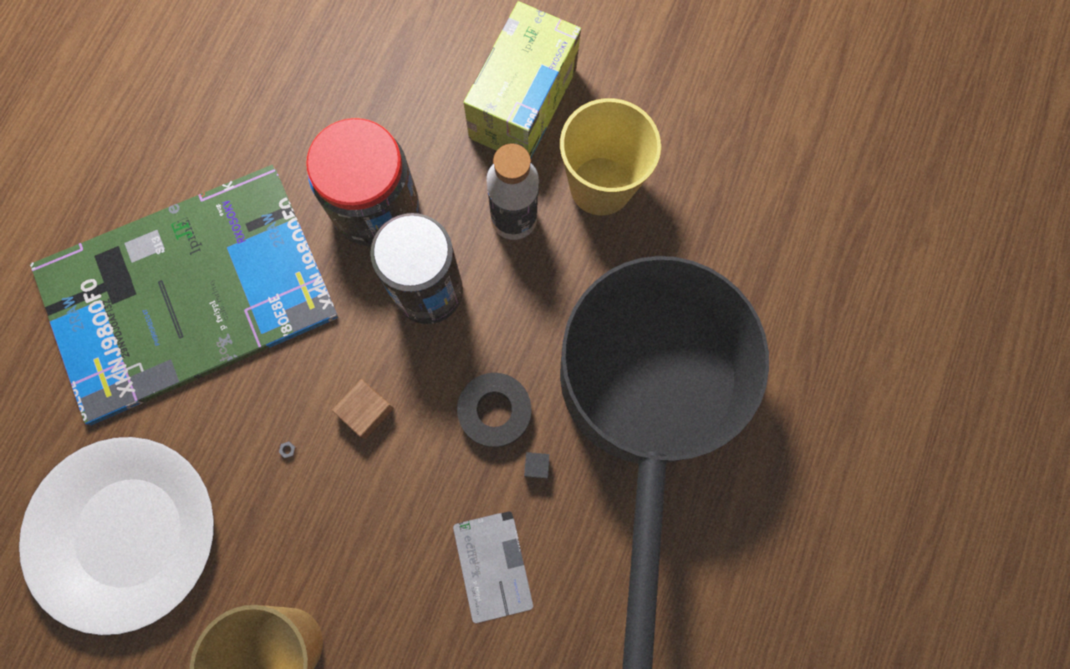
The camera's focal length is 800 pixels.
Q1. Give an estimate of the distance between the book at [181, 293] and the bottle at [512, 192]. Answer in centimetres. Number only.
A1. 32.9

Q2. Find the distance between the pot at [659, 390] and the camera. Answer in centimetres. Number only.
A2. 73.7

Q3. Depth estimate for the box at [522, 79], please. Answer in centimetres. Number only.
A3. 72.9

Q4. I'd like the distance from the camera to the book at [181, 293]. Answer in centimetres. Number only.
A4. 74.4

